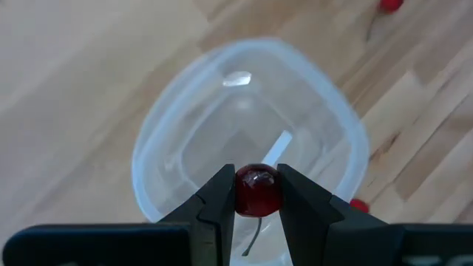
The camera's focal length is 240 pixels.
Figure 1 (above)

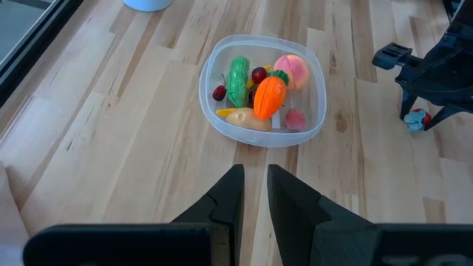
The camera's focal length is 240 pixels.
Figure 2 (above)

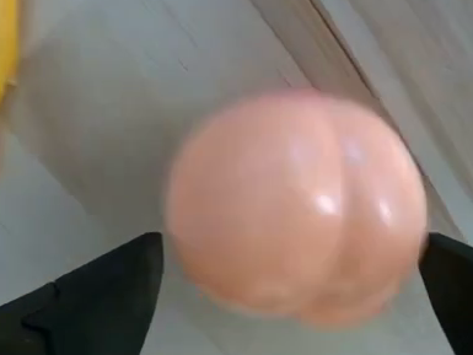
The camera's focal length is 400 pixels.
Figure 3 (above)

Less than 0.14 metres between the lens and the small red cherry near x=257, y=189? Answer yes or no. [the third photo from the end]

Yes

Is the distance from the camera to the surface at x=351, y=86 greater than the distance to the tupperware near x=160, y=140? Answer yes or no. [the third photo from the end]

Yes

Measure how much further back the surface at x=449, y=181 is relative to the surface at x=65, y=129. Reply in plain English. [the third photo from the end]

0.128 metres more distance.

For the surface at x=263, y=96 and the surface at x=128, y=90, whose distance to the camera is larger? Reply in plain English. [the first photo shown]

Probably the surface at x=263, y=96.

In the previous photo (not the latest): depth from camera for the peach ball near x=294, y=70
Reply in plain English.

I'd estimate 0.338 metres.

